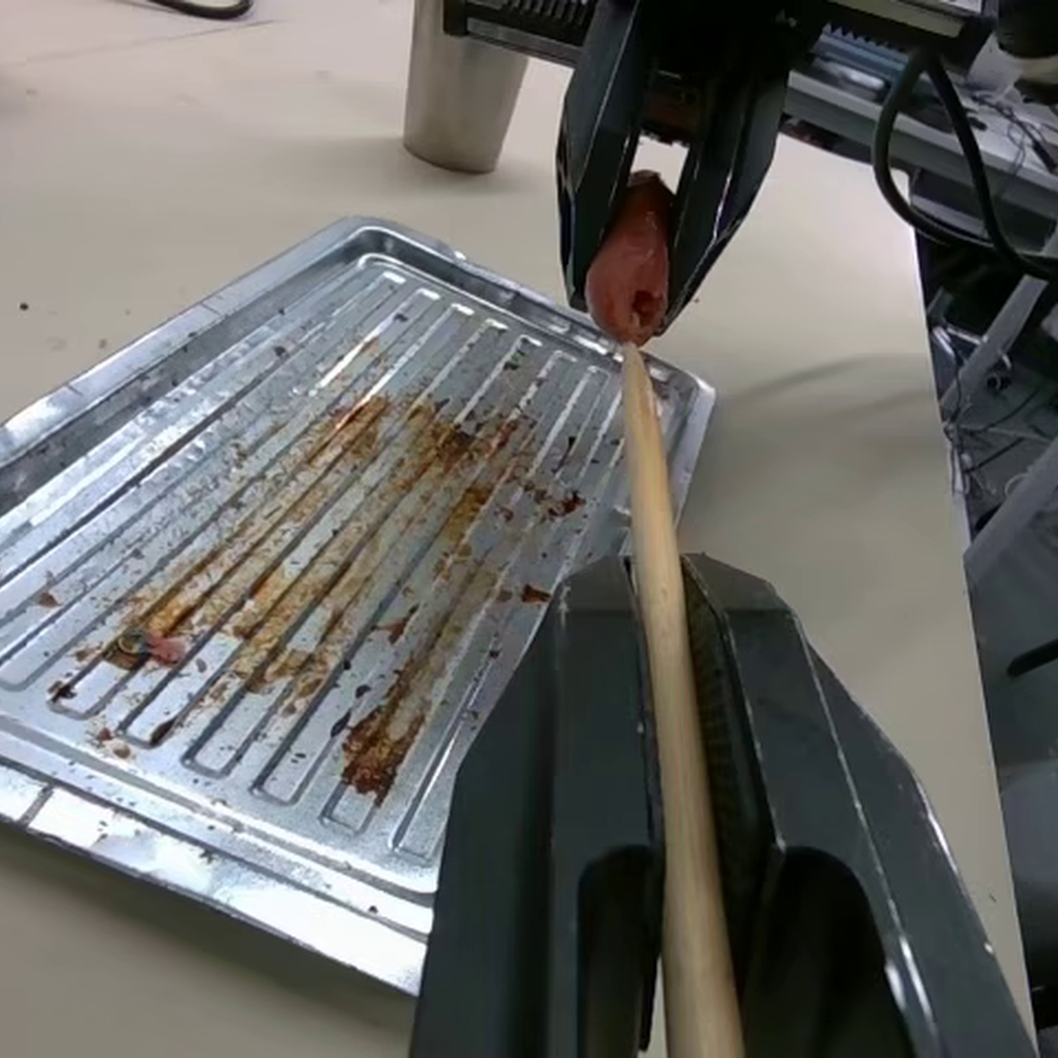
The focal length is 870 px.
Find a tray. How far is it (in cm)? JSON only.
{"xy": [217, 607], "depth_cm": 17.9}
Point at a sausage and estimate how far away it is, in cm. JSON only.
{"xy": [627, 281], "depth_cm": 16.5}
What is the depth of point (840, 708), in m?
0.069
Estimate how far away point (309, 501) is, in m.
0.208
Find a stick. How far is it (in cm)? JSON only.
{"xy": [702, 997], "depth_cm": 6.1}
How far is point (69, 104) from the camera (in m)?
0.351
